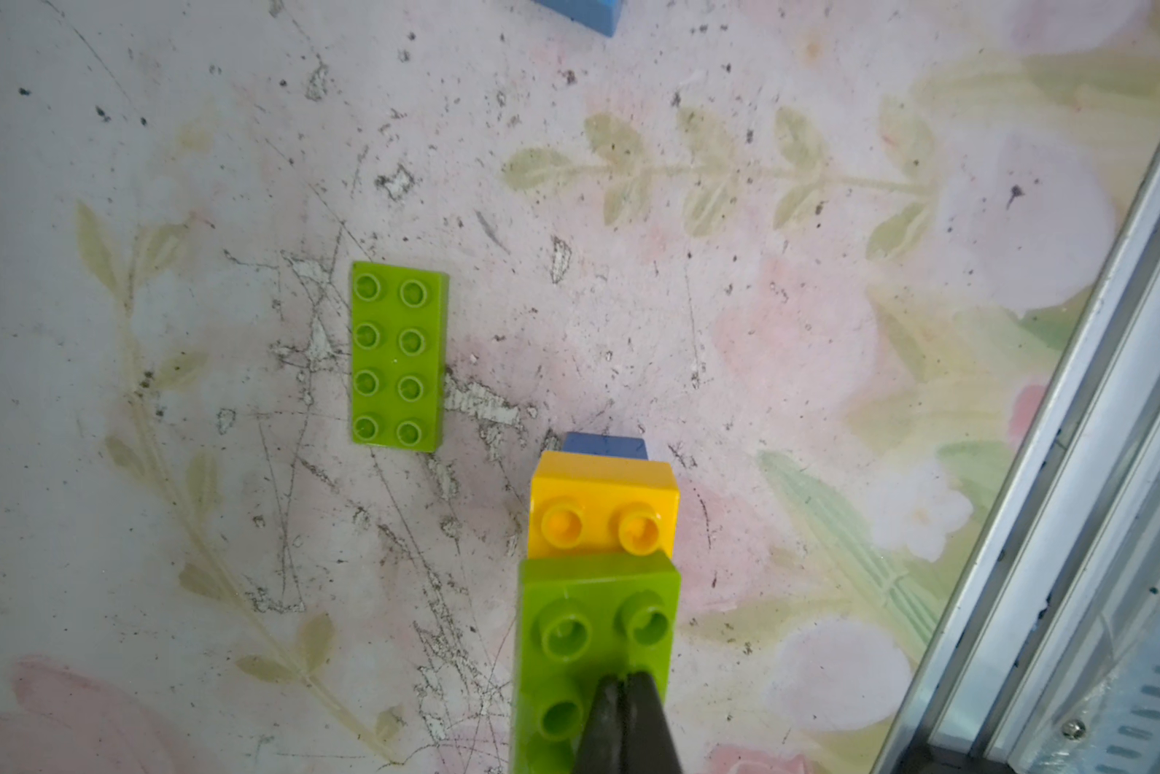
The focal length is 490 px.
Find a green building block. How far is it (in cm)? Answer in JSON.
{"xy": [399, 296], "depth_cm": 17.2}
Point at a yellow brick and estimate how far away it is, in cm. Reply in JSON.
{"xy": [604, 505], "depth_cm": 10.2}
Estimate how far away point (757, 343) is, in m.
0.194
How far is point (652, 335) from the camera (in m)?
0.192
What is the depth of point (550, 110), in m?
0.173
